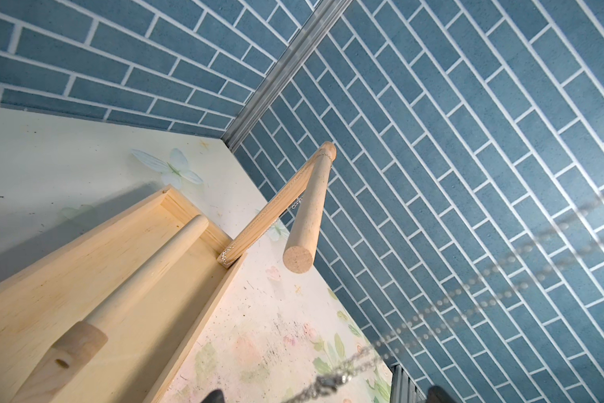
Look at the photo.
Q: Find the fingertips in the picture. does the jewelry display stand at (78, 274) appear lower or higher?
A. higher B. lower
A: A.
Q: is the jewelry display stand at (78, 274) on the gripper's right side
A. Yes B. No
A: B.
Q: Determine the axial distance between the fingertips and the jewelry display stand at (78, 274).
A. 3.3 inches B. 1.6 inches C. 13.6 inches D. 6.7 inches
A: D.
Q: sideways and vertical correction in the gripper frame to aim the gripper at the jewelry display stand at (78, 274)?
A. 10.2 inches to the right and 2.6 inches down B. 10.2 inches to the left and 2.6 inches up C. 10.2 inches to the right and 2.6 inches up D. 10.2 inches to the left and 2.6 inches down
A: D.
